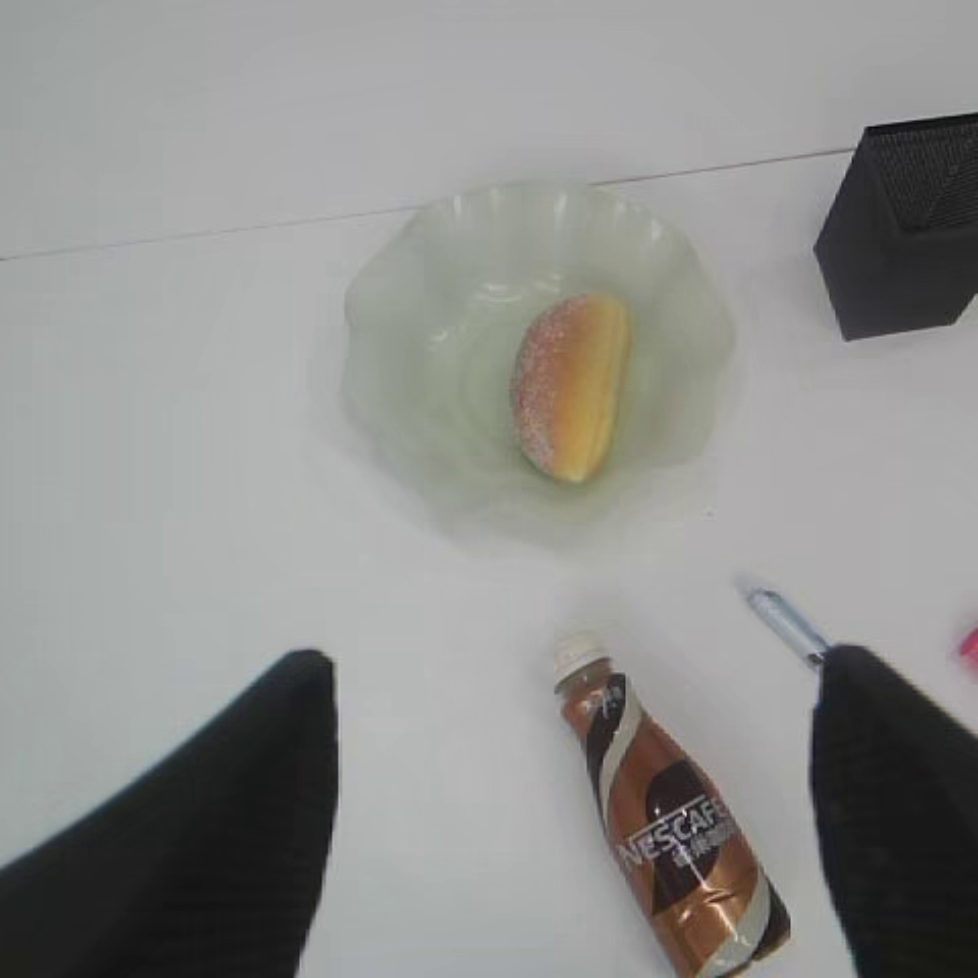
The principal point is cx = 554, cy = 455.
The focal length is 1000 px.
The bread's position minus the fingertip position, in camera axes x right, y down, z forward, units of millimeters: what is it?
(4, -80, 420)
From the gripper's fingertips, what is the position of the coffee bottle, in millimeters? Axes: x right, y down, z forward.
(61, 157, 322)
